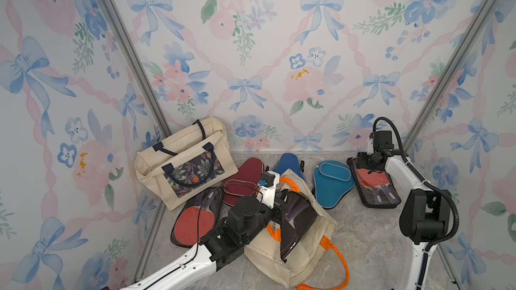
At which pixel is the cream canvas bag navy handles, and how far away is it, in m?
(177, 166), 0.957 m
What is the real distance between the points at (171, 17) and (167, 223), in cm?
75.9
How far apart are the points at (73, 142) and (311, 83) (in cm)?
81.9
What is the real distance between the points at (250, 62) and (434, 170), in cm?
90.2
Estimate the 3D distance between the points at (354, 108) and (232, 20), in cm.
60.8
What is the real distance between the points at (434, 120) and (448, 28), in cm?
36.2
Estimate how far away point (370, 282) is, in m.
0.836
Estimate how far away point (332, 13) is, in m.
0.789
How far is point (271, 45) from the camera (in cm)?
86.8
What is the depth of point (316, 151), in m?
1.265
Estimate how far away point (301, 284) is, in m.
0.804
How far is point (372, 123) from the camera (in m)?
1.130
